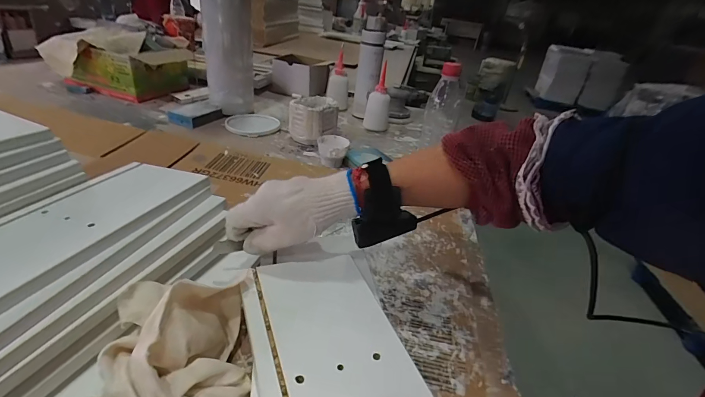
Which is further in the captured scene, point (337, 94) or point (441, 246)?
point (337, 94)

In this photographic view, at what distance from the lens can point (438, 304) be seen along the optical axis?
0.399m

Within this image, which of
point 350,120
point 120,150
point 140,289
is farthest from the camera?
point 350,120

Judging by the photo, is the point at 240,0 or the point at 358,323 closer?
the point at 358,323

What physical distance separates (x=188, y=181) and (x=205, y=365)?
229 millimetres

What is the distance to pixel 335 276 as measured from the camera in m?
0.349

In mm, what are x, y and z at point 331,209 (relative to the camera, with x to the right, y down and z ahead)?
(-20, 11, 327)

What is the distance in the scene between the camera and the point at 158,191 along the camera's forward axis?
41.2cm

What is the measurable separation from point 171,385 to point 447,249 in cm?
36.5

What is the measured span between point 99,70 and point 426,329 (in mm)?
928

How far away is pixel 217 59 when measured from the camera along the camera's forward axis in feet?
2.585

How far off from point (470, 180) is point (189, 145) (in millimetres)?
522

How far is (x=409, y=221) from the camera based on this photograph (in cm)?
38.0

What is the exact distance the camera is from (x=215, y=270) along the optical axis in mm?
372

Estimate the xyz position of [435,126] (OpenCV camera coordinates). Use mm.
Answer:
(153, -132, 625)

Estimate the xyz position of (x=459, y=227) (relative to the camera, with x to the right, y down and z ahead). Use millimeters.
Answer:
(168, 46, 533)

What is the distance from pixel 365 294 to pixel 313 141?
48.0 cm

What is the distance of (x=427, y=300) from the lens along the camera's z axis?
1.319 ft

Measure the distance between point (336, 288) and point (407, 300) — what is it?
0.347 feet

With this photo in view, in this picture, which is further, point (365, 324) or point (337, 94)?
point (337, 94)

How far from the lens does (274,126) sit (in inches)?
31.99

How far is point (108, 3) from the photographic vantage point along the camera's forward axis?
1230 mm

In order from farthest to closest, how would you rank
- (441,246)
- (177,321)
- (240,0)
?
(240,0) > (441,246) > (177,321)
